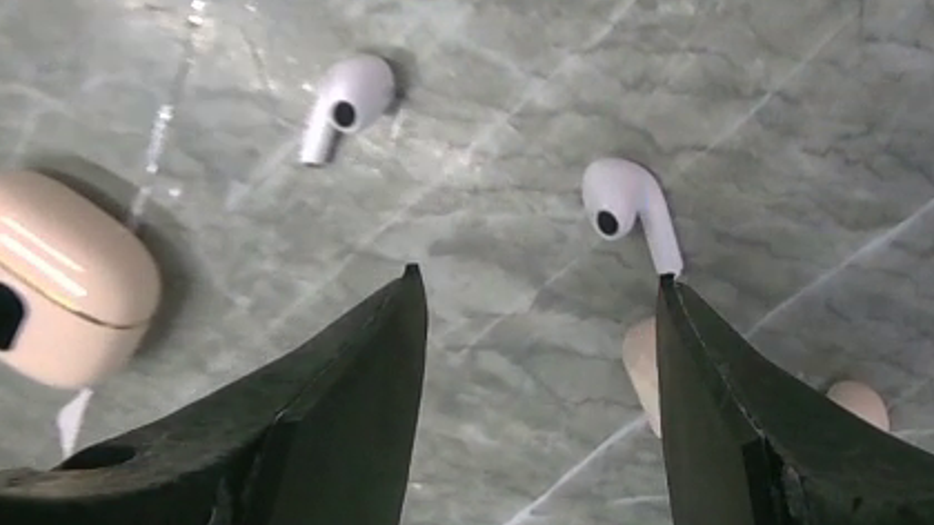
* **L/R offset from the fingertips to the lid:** left: 12 cm
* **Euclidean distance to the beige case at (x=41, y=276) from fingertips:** 13 cm
